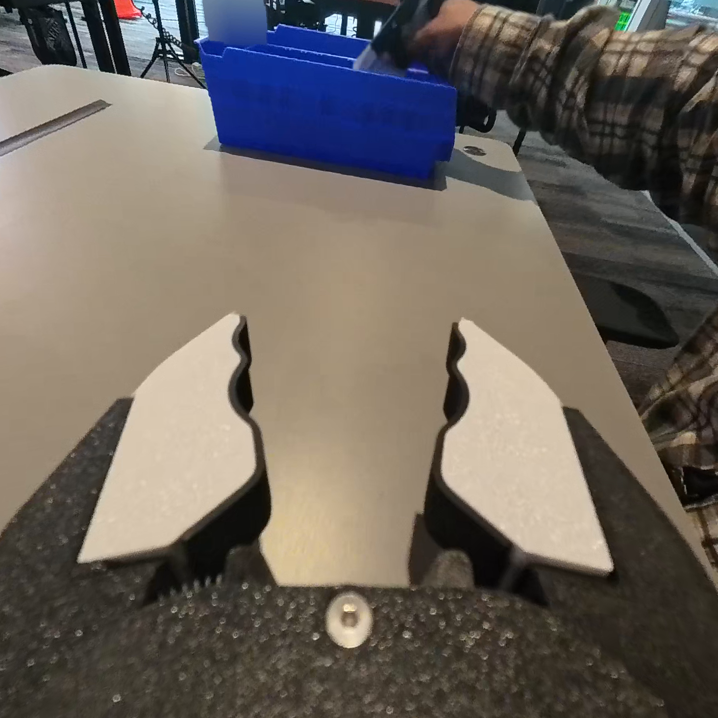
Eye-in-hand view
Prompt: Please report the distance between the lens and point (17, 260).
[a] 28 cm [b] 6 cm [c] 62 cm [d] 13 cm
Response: [a] 28 cm

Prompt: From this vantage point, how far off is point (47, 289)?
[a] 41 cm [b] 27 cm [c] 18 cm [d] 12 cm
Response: [b] 27 cm

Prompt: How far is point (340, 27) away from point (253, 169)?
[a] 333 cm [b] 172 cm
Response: [a] 333 cm

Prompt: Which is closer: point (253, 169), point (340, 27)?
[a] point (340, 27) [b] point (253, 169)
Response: [b] point (253, 169)

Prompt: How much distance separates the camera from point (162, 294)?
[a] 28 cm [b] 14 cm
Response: [a] 28 cm

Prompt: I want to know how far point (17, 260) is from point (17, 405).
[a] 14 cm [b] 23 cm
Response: [a] 14 cm

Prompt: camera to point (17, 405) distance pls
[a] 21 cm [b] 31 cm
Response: [a] 21 cm

